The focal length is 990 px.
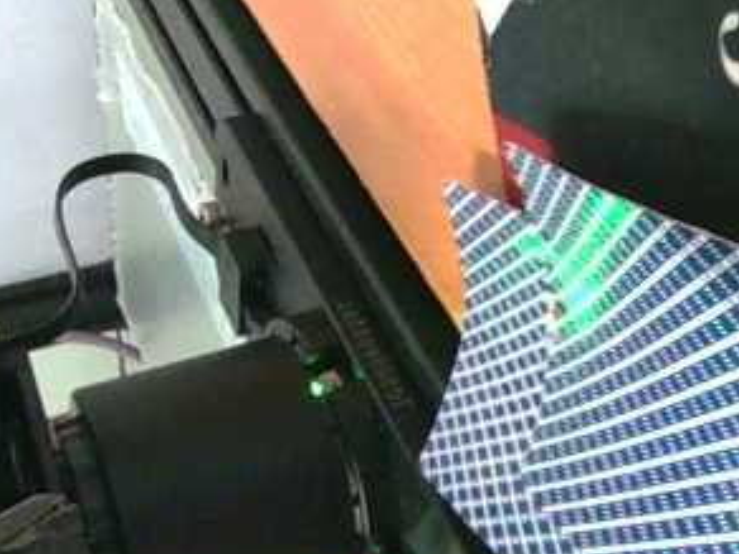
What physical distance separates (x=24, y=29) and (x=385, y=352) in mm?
332

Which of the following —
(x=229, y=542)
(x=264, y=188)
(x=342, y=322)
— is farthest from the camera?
(x=264, y=188)

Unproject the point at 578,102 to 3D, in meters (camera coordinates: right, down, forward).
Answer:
(0.031, -0.026, 0.143)

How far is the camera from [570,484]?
15.8cm

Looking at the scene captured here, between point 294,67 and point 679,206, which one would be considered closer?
point 679,206

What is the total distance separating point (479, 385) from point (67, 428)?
0.098 meters

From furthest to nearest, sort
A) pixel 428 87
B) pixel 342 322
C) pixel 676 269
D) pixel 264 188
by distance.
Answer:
pixel 264 188 > pixel 342 322 > pixel 428 87 > pixel 676 269

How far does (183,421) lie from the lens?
0.729 feet

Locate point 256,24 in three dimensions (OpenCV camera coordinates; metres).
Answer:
(-0.032, -0.074, 0.293)

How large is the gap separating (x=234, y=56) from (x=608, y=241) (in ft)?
0.606

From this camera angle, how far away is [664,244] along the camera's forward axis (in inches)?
4.93

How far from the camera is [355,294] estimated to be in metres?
0.243

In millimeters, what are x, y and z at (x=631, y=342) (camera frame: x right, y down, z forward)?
(37, 9, 136)

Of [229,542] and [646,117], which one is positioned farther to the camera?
[229,542]

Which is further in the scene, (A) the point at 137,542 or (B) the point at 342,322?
(B) the point at 342,322

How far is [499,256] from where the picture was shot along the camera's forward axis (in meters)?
0.170

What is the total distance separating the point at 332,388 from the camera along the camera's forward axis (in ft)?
0.748

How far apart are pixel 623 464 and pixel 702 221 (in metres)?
0.040

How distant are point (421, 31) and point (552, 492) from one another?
88mm

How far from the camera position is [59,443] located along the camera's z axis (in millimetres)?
227

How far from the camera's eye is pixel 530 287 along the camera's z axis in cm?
16.2

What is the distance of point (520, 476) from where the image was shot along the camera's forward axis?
17.4 centimetres
